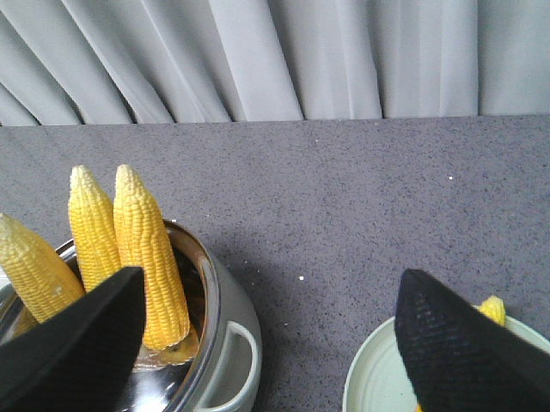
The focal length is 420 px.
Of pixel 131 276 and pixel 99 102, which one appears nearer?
pixel 131 276

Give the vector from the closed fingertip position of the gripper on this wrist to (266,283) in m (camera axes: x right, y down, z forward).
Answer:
(-0.009, 0.080, 0.399)

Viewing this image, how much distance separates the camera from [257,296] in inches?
20.08

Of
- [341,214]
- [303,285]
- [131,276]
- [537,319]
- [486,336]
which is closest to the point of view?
[486,336]

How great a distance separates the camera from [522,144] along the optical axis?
0.55 metres

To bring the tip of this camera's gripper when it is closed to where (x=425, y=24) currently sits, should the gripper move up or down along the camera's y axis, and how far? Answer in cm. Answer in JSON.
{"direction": "up", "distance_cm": 23.6}

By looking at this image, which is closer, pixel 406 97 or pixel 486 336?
pixel 486 336

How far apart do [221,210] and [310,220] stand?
0.448 feet

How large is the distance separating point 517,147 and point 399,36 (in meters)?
0.21

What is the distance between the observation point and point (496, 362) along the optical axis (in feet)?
0.24

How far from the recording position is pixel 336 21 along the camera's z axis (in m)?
0.55

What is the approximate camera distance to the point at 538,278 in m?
0.43

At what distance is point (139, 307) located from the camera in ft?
0.36

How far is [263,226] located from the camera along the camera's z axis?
1.901ft

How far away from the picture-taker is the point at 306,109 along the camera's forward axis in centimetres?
67.7

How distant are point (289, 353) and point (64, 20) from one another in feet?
2.00

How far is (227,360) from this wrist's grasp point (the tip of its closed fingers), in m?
0.24

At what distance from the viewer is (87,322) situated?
0.09 m

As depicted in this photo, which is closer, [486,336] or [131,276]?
[486,336]

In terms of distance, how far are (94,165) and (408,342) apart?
0.77 m

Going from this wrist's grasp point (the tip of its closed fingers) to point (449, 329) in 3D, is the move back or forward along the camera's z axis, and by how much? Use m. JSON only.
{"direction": "back", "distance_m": 0.031}

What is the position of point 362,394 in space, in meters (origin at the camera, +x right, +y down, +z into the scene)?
(0.081, 0.184, 0.393)

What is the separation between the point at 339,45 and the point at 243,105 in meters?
0.19

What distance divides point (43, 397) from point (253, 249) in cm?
49.4

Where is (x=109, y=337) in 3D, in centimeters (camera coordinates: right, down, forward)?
(-3.5, 3.1, 9.2)

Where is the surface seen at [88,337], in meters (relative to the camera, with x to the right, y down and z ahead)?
(-0.035, 0.028, 0.082)

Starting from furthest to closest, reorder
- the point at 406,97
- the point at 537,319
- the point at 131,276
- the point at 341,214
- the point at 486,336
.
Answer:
the point at 406,97, the point at 341,214, the point at 537,319, the point at 131,276, the point at 486,336
